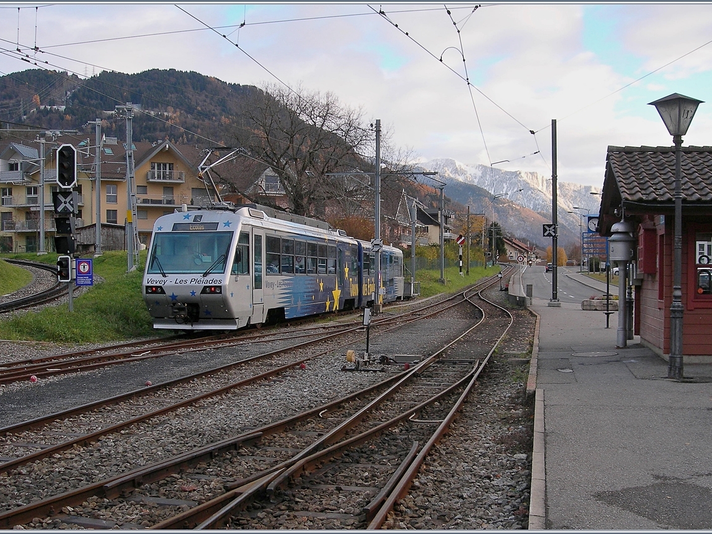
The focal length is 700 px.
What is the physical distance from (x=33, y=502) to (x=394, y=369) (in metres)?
8.63

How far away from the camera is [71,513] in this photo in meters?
5.31

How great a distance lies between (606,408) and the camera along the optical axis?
8.94 m

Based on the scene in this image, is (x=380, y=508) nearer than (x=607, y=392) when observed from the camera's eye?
Yes

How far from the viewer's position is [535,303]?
120ft

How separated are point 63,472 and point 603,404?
660 centimetres

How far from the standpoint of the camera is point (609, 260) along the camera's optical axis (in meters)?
16.1

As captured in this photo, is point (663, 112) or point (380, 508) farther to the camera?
point (663, 112)

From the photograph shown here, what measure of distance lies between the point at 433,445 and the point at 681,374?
17.1ft

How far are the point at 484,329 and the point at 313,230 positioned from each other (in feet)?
20.7

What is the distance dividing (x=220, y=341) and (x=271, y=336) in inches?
82.8

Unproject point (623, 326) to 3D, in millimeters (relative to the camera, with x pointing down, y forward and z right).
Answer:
(1279, 14927, 5728)

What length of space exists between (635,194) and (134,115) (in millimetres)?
24805

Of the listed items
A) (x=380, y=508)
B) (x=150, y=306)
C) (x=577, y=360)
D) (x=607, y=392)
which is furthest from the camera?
(x=150, y=306)

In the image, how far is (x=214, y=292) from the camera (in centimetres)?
1595

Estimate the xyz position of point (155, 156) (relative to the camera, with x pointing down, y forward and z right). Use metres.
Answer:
(-10.10, 63.72, -18.38)

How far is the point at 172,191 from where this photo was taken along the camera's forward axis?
6510cm

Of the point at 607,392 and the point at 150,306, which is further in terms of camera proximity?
the point at 150,306

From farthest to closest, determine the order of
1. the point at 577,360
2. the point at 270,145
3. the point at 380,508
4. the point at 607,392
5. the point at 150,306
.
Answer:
the point at 270,145 > the point at 150,306 > the point at 577,360 > the point at 607,392 > the point at 380,508

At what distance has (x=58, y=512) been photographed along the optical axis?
17.4ft

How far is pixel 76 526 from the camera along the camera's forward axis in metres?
5.08

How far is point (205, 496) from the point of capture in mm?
5728

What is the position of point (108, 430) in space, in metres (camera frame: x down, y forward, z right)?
(1.80, 7.66, -2.72)
